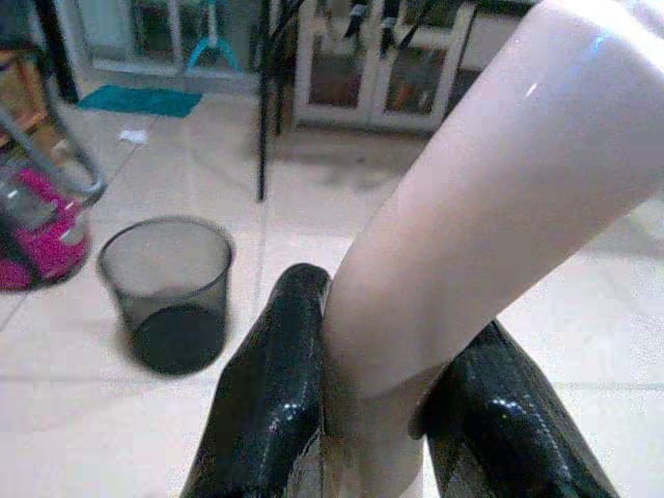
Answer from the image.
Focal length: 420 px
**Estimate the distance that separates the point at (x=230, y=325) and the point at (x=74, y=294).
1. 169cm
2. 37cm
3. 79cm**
2

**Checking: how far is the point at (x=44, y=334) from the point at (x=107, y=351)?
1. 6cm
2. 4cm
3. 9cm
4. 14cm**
4

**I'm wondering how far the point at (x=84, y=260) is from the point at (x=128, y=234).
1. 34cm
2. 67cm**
1

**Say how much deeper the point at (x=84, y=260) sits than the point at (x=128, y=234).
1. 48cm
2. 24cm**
2

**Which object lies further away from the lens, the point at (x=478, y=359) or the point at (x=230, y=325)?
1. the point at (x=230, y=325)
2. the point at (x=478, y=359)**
1

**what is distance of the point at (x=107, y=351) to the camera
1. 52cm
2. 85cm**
2

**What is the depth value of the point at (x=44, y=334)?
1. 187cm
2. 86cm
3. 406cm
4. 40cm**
2

